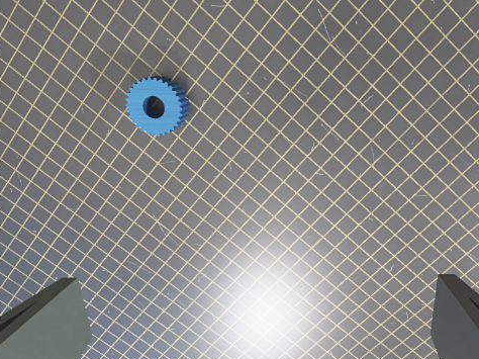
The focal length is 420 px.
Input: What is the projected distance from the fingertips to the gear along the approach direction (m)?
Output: Something like 0.197 metres.
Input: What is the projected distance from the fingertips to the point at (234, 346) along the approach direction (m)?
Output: Something like 0.206 metres.
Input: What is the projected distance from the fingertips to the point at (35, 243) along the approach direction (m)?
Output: Something like 0.212 metres.
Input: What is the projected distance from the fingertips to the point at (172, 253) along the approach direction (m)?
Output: Something like 0.208 metres.
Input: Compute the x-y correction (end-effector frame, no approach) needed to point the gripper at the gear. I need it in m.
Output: Correction is 0.090 metres to the left and 0.018 metres up.
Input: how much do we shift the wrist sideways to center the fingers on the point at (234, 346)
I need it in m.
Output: It's 0.044 metres to the left.
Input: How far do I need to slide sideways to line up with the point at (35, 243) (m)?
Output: Close to 0.195 metres to the left.
